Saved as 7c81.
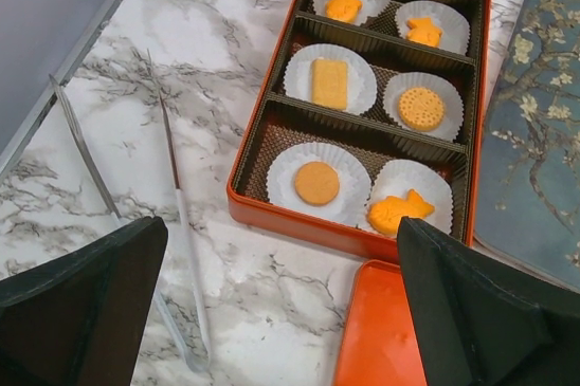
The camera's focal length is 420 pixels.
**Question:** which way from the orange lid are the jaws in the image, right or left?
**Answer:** Left

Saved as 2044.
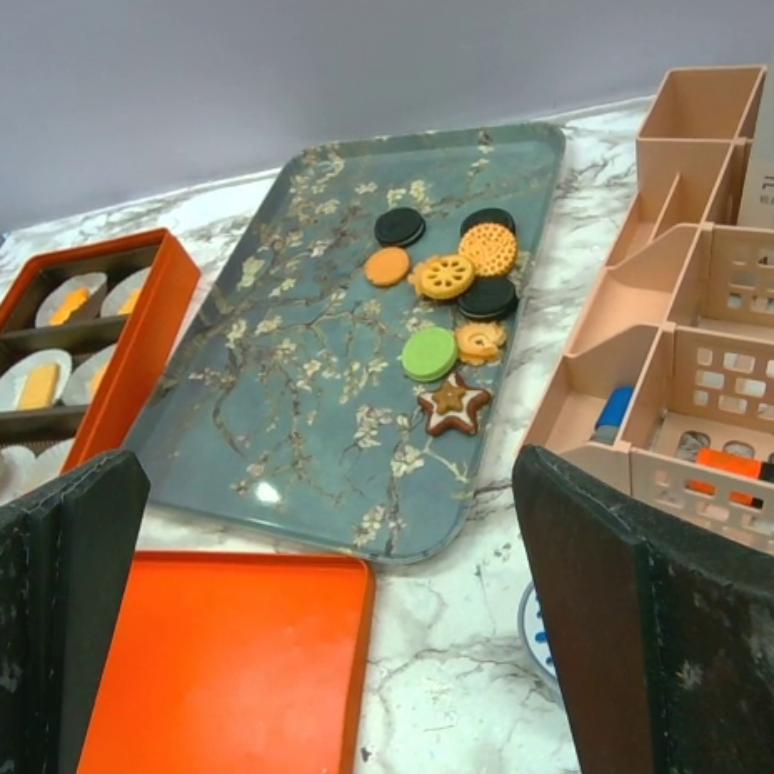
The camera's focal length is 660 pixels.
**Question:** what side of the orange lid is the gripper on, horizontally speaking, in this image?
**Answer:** Right

